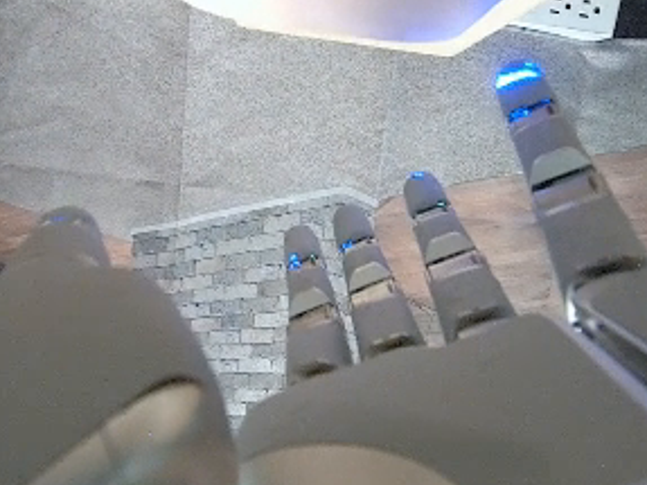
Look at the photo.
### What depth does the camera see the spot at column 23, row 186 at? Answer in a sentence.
The spot at column 23, row 186 is at a depth of 54.6 cm.

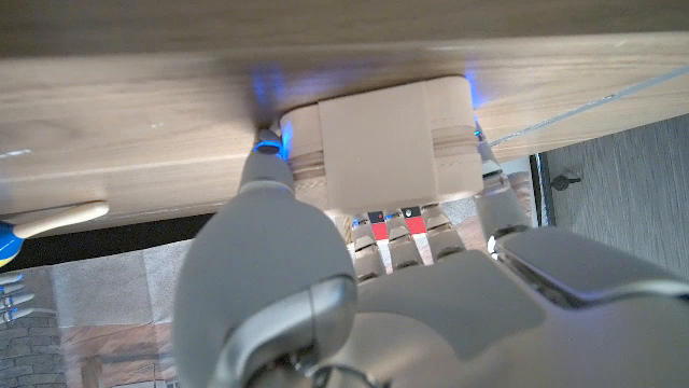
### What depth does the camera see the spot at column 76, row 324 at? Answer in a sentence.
The spot at column 76, row 324 is at a depth of 65.1 cm.

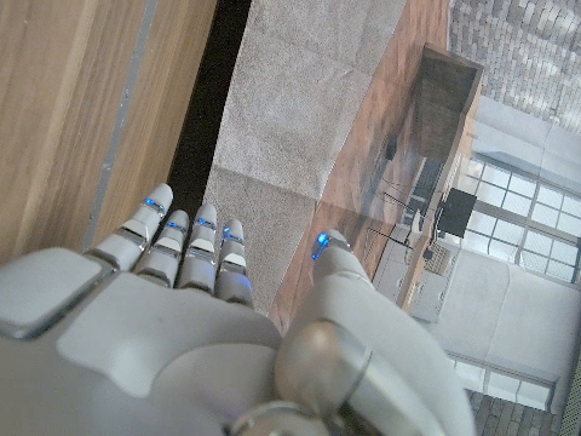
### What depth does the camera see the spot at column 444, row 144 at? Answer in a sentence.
The spot at column 444, row 144 is at a depth of 54.8 cm.

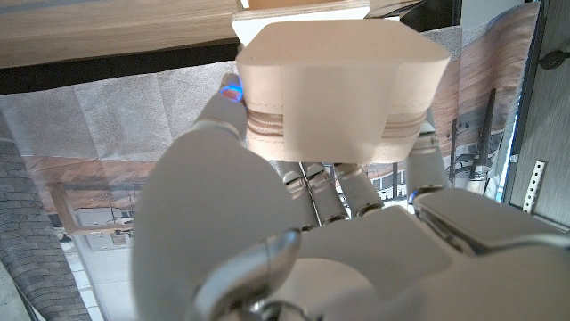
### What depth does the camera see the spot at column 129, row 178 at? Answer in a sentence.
The spot at column 129, row 178 is at a depth of 61.5 cm.

